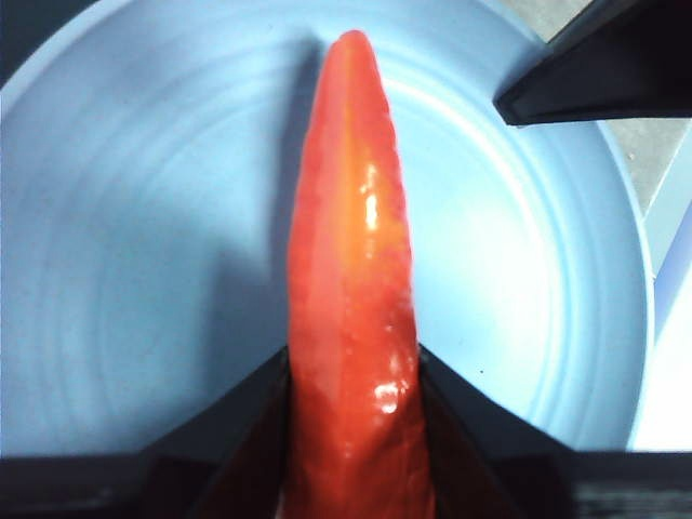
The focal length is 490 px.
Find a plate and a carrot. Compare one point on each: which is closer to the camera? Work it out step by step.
Plate: pixel (141, 271), depth ≈ 13.8 cm
Carrot: pixel (355, 315), depth ≈ 10.5 cm
Comparison: 10.5 < 13.8
Closer to the camera: carrot
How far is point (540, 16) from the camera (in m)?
0.28
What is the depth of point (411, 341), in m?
0.11
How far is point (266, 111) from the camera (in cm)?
15.2
